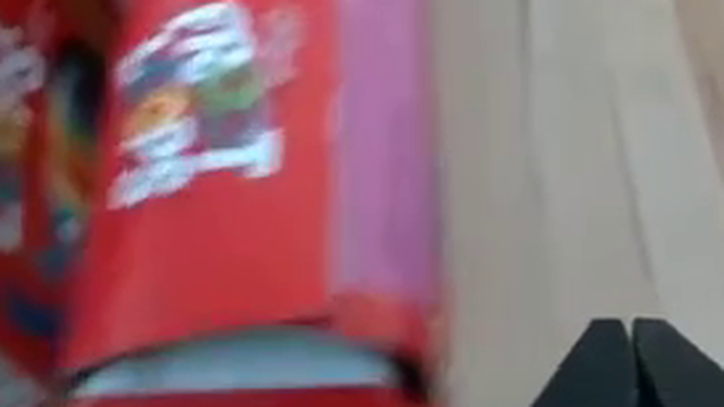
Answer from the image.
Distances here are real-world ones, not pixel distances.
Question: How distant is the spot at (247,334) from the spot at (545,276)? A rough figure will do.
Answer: roughly 31 centimetres

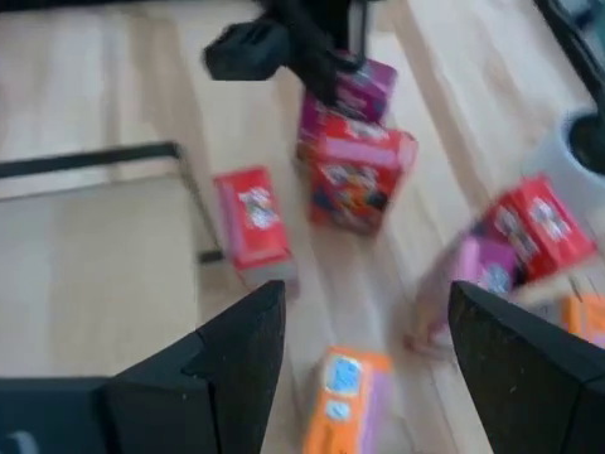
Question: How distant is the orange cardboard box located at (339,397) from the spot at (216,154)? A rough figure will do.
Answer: roughly 30 centimetres

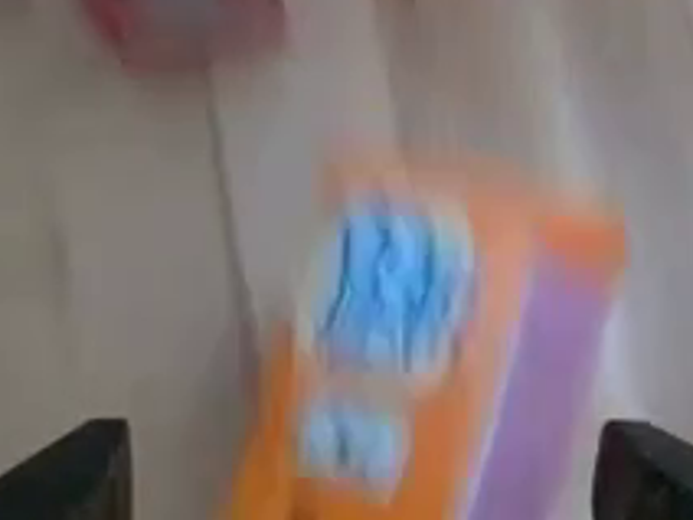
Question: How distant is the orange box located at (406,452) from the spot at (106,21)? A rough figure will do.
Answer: roughly 16 centimetres

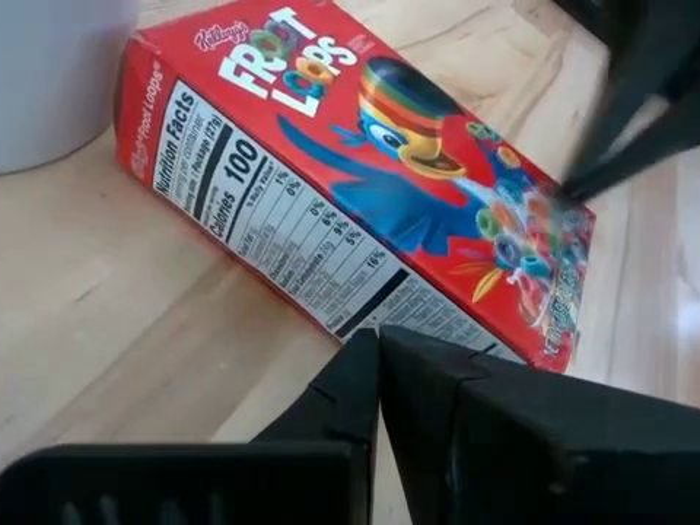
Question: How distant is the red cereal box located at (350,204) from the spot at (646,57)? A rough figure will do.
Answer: roughly 9 centimetres

